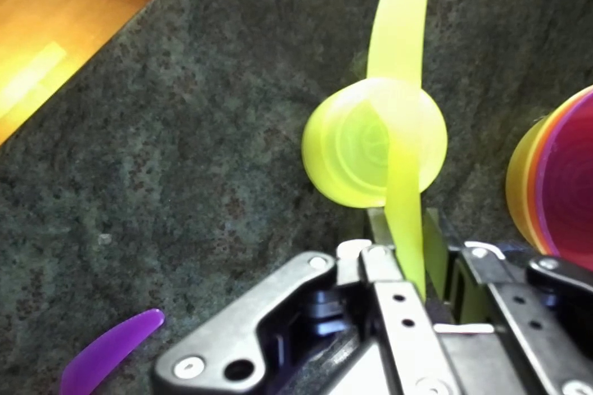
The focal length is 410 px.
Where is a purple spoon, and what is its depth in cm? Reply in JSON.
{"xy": [105, 350], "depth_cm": 26.1}
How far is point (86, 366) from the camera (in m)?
0.260
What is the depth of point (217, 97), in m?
0.256
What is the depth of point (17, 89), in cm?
111.3
